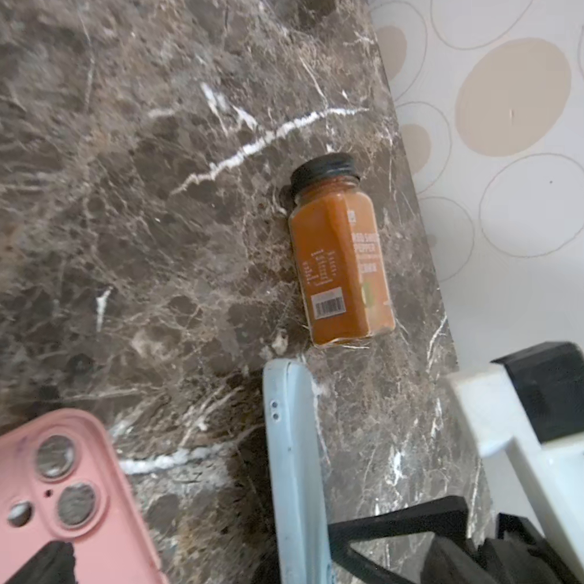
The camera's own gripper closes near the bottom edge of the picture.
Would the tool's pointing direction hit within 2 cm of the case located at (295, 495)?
No
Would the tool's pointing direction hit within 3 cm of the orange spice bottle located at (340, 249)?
No
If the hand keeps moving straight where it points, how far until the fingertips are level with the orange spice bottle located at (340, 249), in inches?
~6.4 in
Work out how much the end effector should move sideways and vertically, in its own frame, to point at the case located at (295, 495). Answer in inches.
0.9 in right / 1.6 in down
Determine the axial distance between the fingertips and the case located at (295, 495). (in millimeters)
~59 mm
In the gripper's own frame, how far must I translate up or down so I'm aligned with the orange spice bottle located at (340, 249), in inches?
1.3 in up
